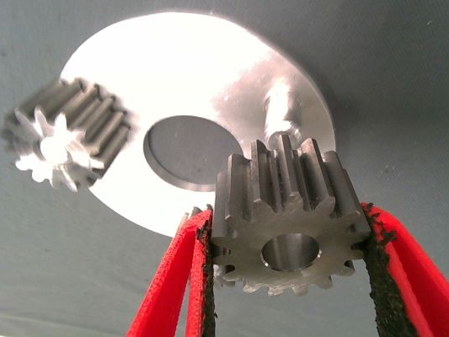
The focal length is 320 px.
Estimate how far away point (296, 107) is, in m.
0.134
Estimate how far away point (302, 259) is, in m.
0.089
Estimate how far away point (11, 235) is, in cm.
21.7
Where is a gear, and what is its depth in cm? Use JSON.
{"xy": [290, 225], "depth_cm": 7.8}
